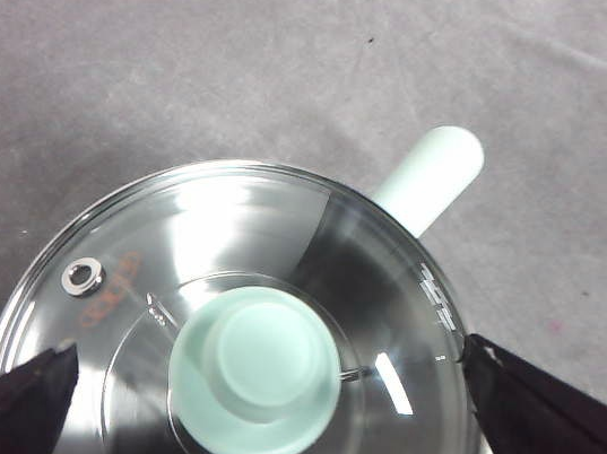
What lateral and vertical jog brings the TCP onto the line toward the lid near (231, 343) (mm)? Number only. Count right and down as positive. -11, 0
How far from the camera would you say the lid near (231, 343) is (mm)? Number only. 126
